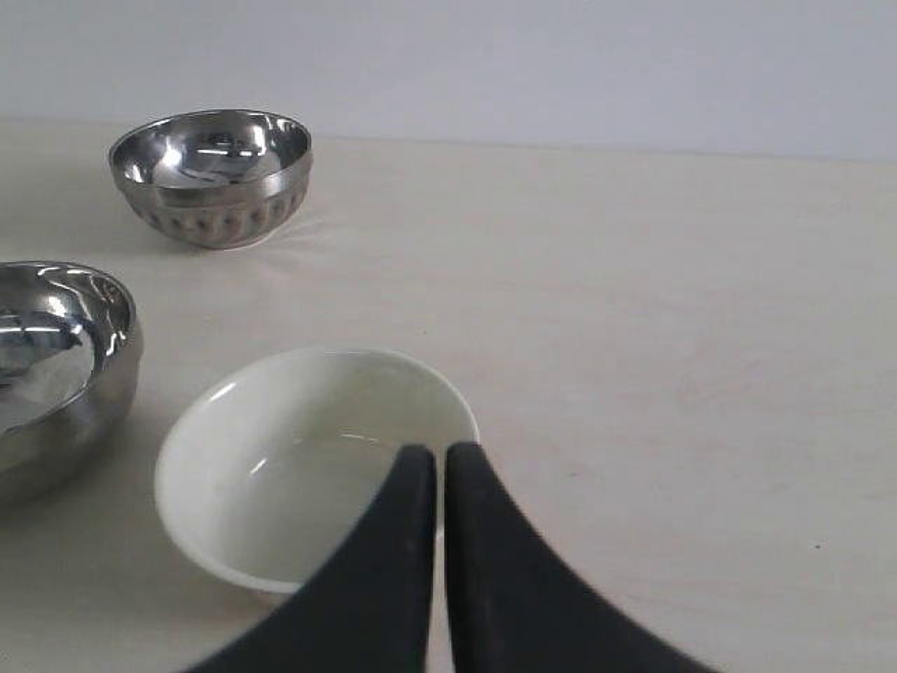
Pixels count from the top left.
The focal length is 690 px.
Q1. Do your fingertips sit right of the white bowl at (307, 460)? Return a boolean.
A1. True

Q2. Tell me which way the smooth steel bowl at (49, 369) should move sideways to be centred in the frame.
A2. Right.

